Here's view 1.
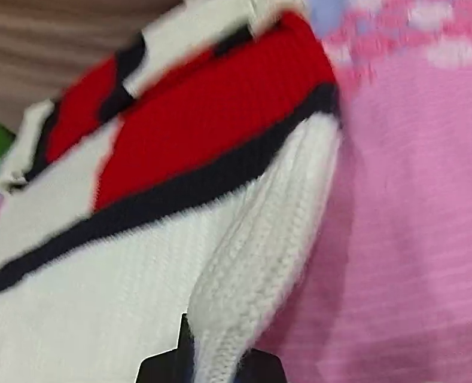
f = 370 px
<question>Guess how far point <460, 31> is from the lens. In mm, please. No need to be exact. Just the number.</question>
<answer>198</answer>
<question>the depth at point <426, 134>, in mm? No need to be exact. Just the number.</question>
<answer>163</answer>
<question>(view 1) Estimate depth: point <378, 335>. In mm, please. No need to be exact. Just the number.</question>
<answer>122</answer>
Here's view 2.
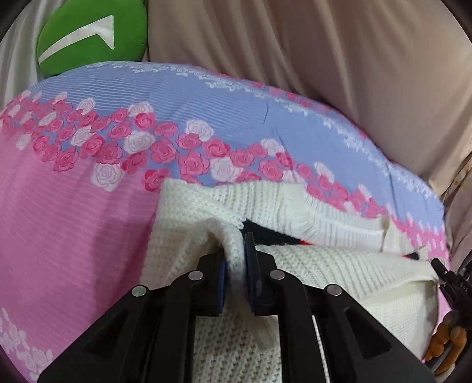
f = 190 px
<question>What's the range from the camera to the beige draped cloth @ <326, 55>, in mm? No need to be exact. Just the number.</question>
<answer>310</answer>
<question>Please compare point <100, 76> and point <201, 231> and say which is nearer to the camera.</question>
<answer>point <201, 231></answer>
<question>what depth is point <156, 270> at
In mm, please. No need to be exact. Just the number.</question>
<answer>113</answer>
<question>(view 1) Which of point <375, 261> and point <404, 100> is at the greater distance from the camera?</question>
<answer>point <404, 100></answer>
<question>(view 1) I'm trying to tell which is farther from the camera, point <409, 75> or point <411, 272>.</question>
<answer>point <409, 75></answer>
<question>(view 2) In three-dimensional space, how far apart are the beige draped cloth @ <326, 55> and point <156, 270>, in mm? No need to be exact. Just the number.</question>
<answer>491</answer>
